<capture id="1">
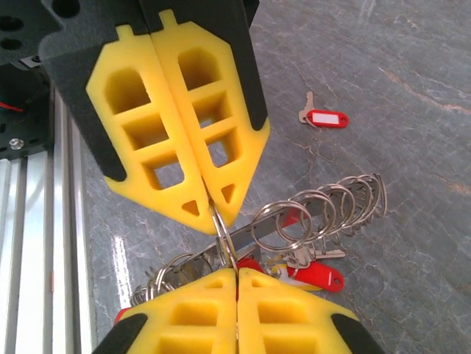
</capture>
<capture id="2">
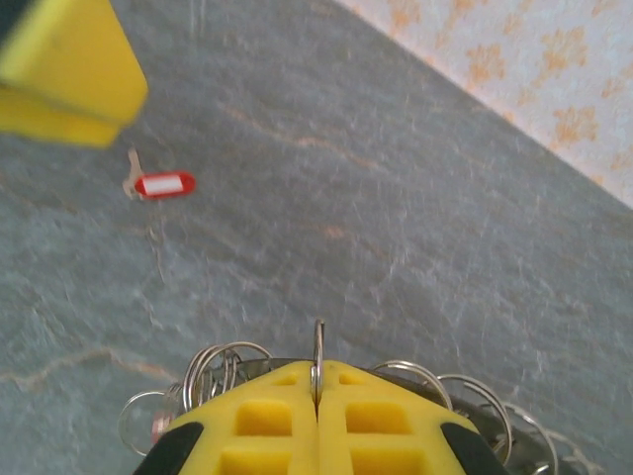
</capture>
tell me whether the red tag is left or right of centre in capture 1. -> Right.
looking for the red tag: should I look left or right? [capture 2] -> Left.
